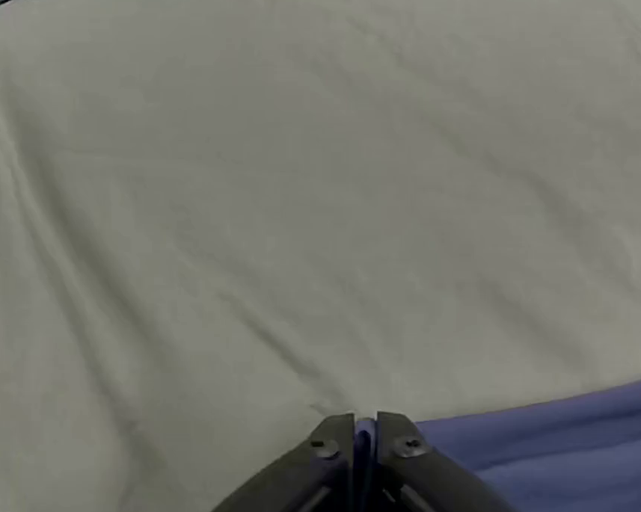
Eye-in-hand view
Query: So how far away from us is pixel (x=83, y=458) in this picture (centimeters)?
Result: 15.0
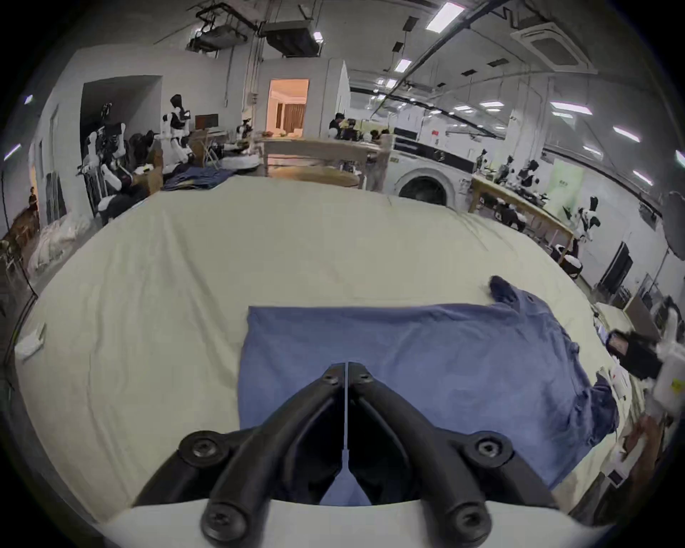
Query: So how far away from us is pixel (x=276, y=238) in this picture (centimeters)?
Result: 40.1
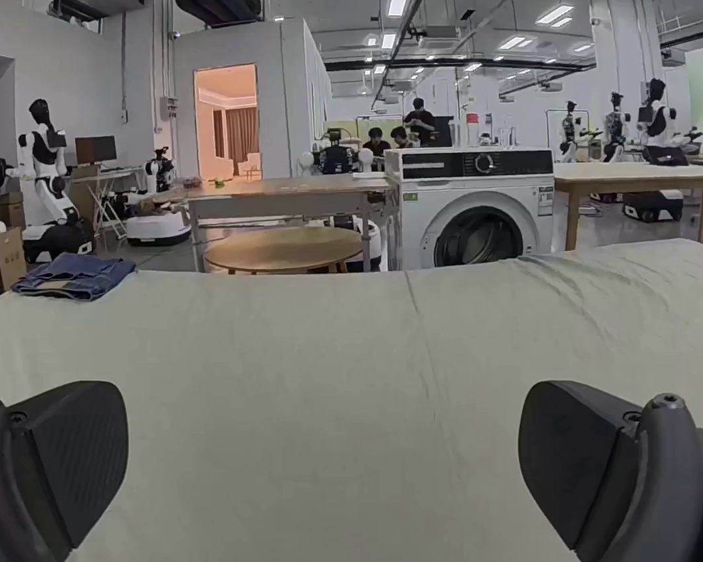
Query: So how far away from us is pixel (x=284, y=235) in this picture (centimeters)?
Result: 190.4
